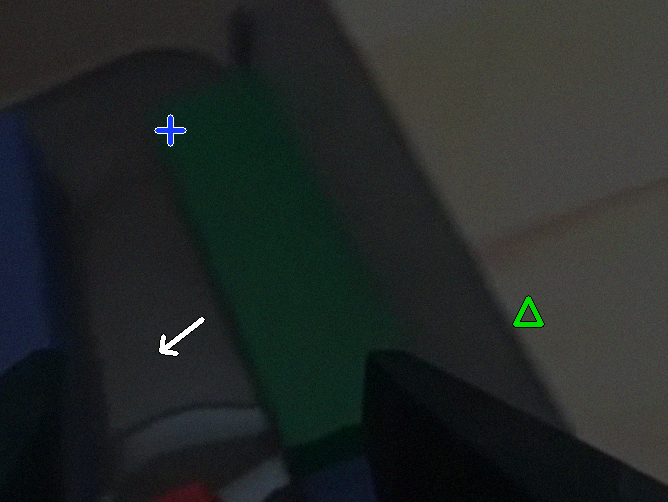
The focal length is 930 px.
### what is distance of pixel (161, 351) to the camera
17.9cm

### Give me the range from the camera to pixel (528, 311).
18.8cm

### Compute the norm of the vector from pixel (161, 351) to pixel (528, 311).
7.0cm

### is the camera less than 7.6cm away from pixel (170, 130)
no

